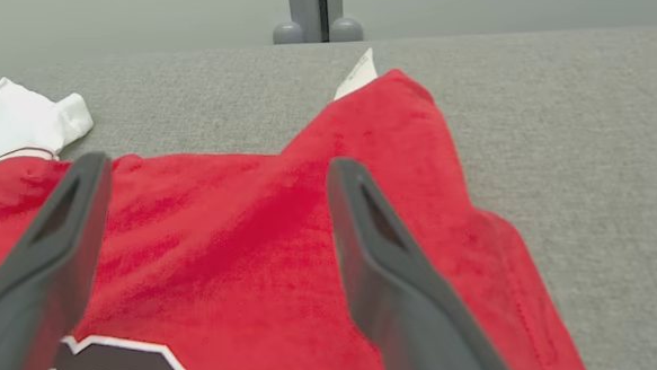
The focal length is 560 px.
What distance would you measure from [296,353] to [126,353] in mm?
62

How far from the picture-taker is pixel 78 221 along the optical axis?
8.2 cm

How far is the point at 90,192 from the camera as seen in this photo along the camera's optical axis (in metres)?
0.088

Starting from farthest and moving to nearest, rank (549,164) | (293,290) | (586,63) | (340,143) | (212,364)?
(586,63)
(549,164)
(340,143)
(293,290)
(212,364)

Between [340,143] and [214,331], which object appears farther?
[340,143]

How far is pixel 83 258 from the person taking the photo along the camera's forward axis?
82 mm

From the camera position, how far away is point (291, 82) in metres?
0.345

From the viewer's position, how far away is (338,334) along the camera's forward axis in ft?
0.648

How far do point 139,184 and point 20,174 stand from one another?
0.204 feet

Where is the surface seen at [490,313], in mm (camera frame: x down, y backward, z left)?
(40, -191, -51)

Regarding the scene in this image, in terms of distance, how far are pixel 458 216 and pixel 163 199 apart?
0.126 m

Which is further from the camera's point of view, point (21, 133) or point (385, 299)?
point (21, 133)

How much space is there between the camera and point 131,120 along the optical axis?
1.047ft

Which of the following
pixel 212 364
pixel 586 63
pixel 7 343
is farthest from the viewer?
pixel 586 63

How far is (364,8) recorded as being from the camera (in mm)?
650

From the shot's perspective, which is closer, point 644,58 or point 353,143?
point 353,143

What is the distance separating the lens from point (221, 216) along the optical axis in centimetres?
22.6

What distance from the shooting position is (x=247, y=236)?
0.222 metres

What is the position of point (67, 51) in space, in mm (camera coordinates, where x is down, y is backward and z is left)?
(-189, -715, 366)

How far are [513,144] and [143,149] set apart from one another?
0.190 meters

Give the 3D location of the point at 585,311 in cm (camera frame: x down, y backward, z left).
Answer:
(4.4, -21.3, -8.8)

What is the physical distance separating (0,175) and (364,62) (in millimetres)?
228

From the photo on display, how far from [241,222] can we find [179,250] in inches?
1.07
